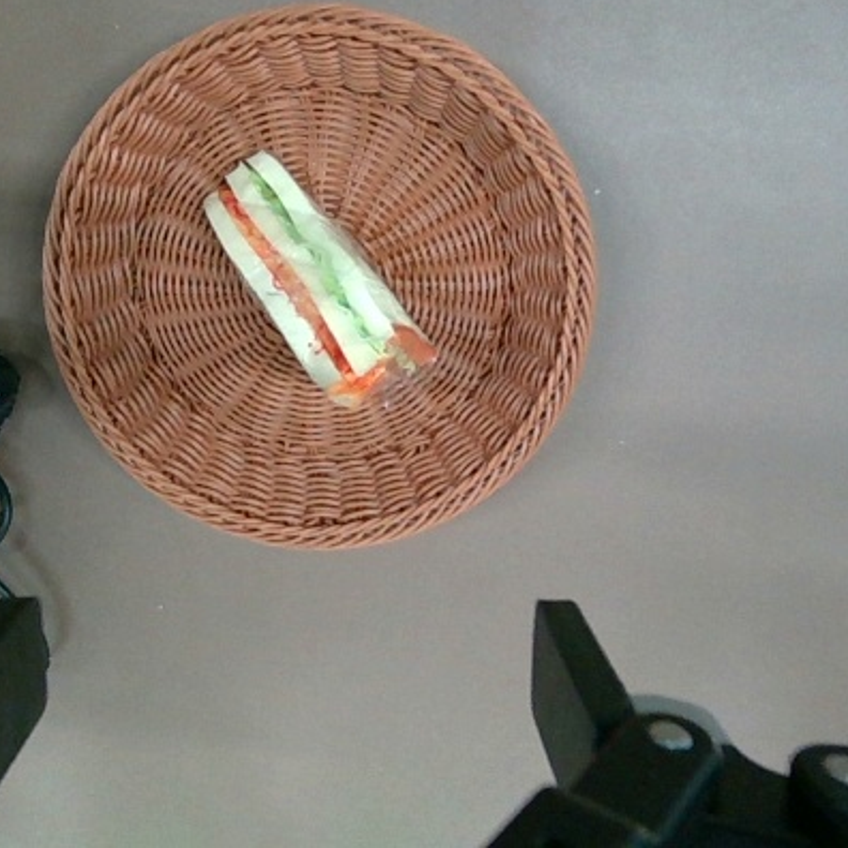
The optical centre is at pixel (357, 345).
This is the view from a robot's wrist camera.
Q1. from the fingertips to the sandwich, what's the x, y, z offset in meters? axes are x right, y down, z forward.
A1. (0.008, -0.058, 0.212)

